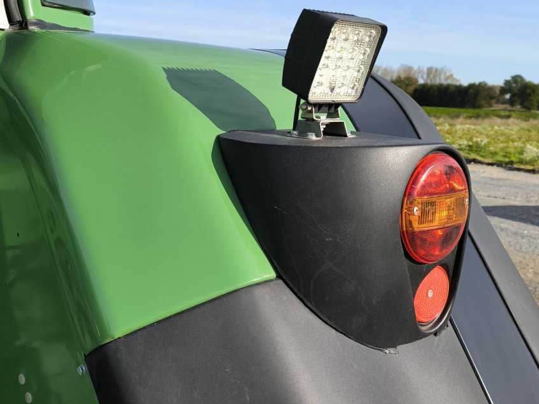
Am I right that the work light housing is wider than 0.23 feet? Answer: yes
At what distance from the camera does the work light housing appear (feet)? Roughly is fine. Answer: Approximately 4 feet.
